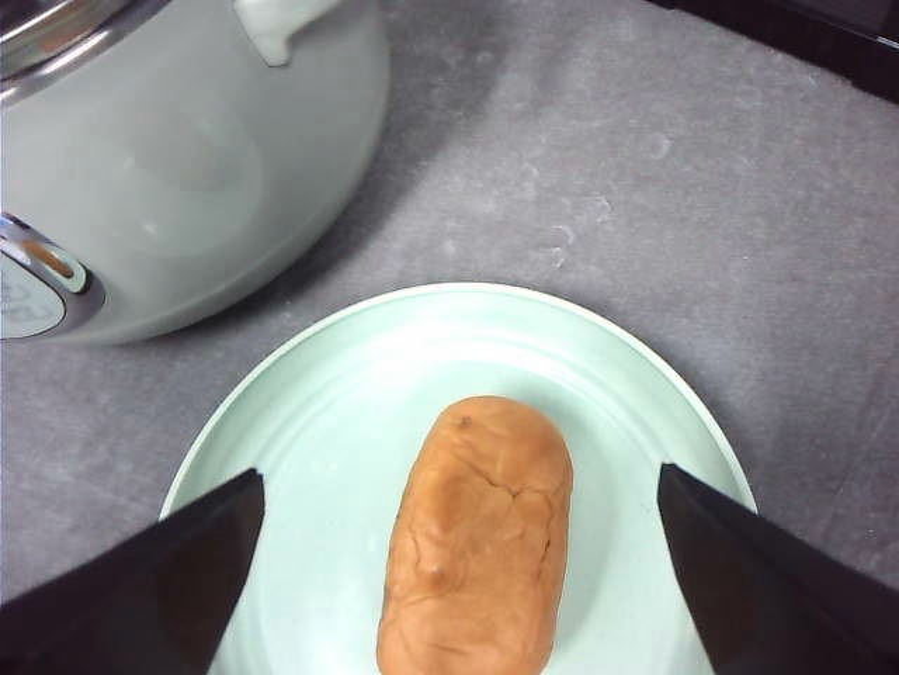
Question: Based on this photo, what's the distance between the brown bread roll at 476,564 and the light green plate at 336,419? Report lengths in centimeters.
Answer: My estimate is 10.1 cm.

